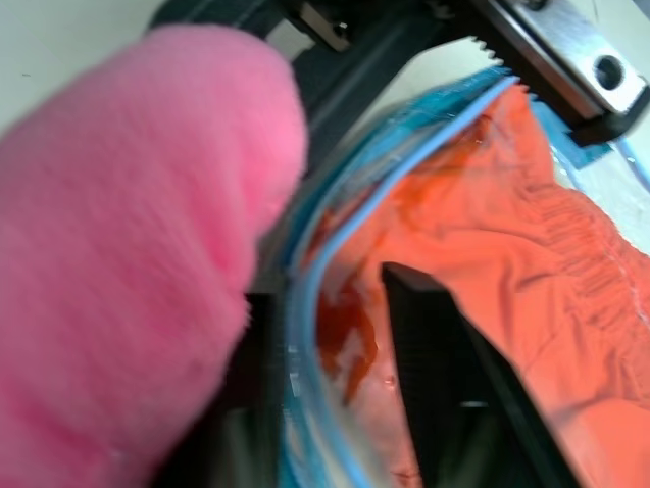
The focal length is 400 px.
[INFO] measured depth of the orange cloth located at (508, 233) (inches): 6
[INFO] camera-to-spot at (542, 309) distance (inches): 6
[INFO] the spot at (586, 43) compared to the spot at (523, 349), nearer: spot at (586, 43)
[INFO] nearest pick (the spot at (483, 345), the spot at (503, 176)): spot at (483, 345)
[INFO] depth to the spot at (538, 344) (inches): 5
